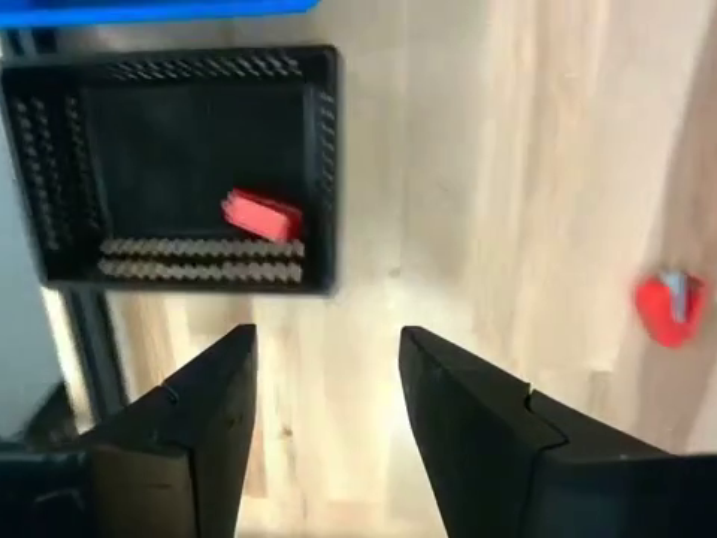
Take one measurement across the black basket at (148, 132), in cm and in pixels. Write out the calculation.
True span ≈ 15.2 cm
Edge pixels: (17, 169), (336, 169)
Span in pixels = 336 − 17 = 319 px
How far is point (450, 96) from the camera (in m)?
0.243
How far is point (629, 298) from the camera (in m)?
0.274
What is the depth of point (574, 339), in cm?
28.8
